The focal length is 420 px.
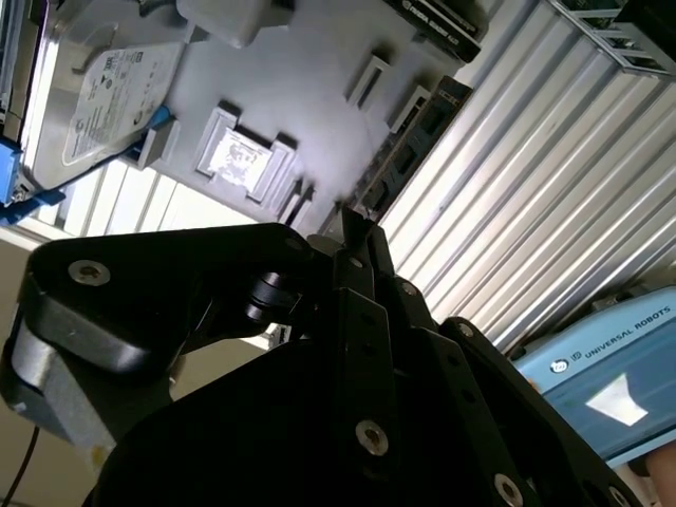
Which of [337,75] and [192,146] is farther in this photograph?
[192,146]

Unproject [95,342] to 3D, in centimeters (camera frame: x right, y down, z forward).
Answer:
(-3.9, 1.5, 6.7)

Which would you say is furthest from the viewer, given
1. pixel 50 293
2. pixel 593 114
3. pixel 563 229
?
pixel 563 229

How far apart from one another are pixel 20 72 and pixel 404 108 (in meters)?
0.23

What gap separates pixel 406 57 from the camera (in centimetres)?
28.6

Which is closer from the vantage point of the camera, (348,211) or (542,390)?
(348,211)

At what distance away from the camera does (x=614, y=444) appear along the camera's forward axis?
46.4 centimetres

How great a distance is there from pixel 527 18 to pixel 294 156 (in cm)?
18.7

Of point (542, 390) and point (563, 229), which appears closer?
point (563, 229)

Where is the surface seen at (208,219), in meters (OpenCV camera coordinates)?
(-0.109, -0.028, 0.354)

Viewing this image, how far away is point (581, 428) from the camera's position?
17.69 inches

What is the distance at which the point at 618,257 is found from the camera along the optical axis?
376mm

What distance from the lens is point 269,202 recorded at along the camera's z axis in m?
0.34

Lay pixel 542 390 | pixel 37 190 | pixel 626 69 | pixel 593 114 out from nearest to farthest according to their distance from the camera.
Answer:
pixel 37 190
pixel 626 69
pixel 593 114
pixel 542 390

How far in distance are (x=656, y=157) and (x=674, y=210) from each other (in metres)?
0.06

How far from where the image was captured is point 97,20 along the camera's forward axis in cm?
17.1

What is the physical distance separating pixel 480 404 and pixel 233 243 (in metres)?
0.06

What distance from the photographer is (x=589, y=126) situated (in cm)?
31.7

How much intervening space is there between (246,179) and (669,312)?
0.38m

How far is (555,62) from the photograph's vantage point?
11.59 inches

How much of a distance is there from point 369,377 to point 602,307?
0.39 metres

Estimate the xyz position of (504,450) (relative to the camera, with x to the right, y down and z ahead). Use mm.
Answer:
(28, 33, 70)

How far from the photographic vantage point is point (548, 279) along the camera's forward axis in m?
0.39
